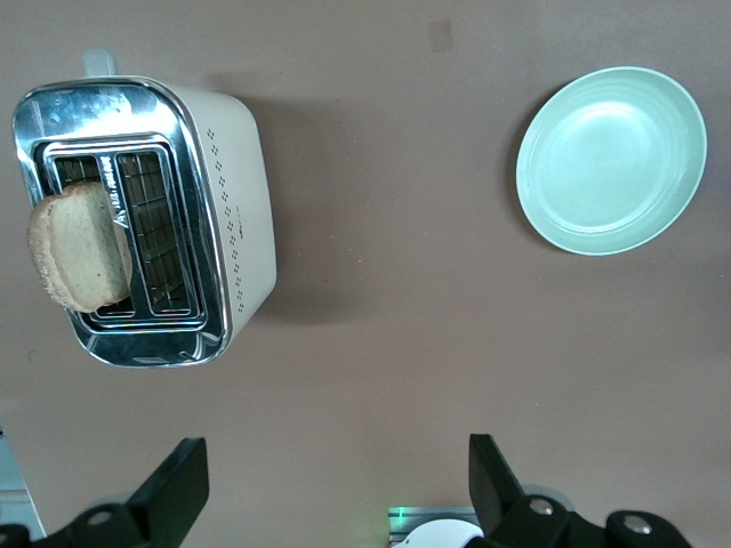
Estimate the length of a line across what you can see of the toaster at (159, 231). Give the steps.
Real size ≈ 24.4 cm
Opposite edges: (121, 76), (193, 364)
Apparent size = √((193 - 121)² + (364 - 76)²) = 297 px
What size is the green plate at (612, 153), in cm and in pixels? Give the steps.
Real size ≈ 19.6 cm
Opposite edges: (550, 99), (672, 221)
Apparent size = √((672 - 550)² + (221 - 99)²) = 173 px
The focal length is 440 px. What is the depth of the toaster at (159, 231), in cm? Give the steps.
Distance = focal length × real size / apparent size = 440 × 24.4 / 297 = 36.1 cm
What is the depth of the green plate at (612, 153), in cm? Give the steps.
Distance = focal length × real size / apparent size = 440 × 19.6 / 173 = 49.8 cm
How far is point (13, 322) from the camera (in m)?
0.610
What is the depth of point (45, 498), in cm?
71.6
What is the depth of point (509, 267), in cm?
54.2
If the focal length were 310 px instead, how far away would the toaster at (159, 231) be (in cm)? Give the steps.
Distance = focal length × real size / apparent size = 310 × 24.4 / 297 = 25.5 cm
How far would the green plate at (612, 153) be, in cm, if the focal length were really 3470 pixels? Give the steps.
Distance = focal length × real size / apparent size = 3470 × 19.6 / 173 = 393.1 cm
